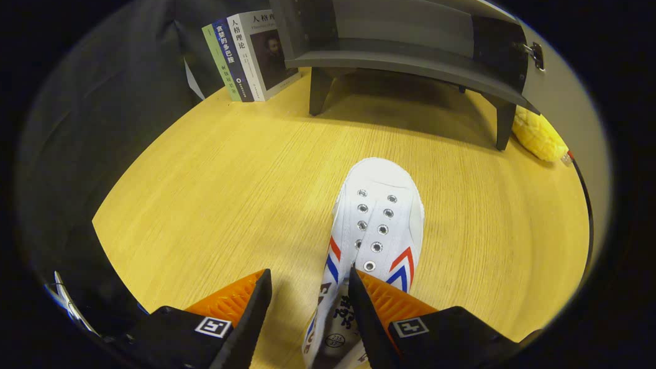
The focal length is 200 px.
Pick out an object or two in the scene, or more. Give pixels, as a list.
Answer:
- wooden table (211, 210)
- grey shoe cabinet (403, 61)
- white canvas shoe (378, 210)
- dark cable (587, 197)

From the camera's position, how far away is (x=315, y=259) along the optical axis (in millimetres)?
177

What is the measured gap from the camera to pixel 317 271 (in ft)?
0.560

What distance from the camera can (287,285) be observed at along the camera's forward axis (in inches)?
6.47

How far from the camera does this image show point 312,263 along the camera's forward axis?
175 millimetres

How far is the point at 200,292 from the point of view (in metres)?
0.158
